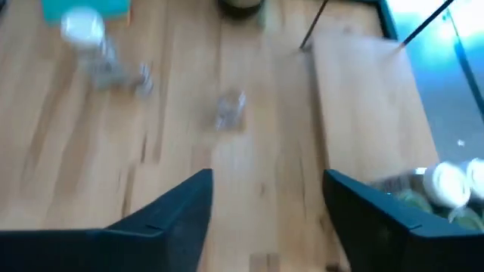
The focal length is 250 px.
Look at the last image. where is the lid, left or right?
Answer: Left
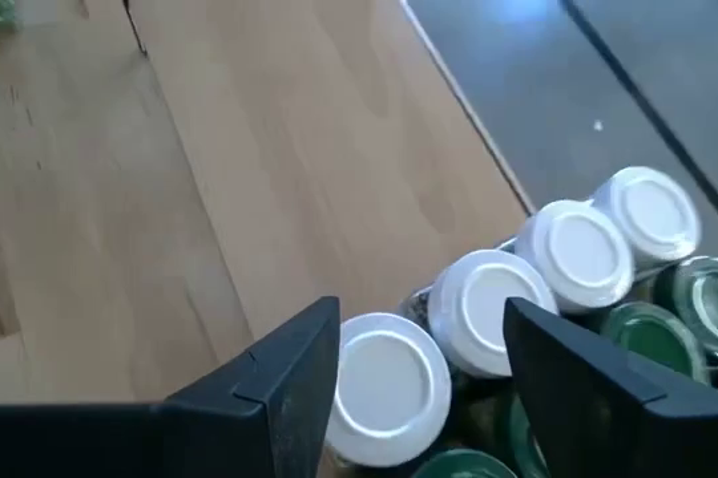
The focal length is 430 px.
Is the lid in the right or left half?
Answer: Right
